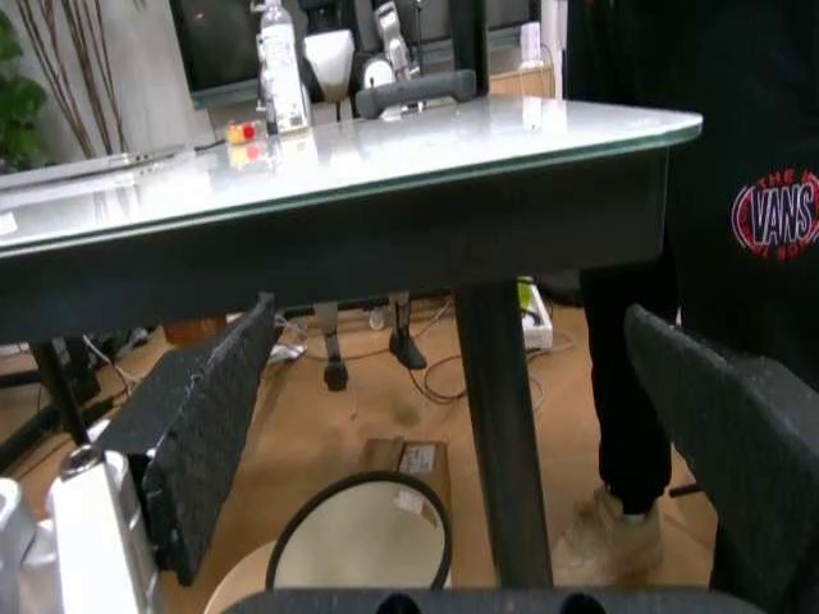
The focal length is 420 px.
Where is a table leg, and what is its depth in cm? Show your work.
Position in the image: (490, 331)
Opposite edges: (475, 440), (534, 433)
Size in pixels = sqrt((534 - 475)^2 + (440 - 433)^2) = 59 px
Real size ≈ 3.9 cm
Distance = focal length * real size / size in pixels = 420 * 3.9 / 59 = 27.8 cm
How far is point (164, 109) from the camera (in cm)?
257.4
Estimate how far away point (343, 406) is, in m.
1.562
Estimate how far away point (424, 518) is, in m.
0.559
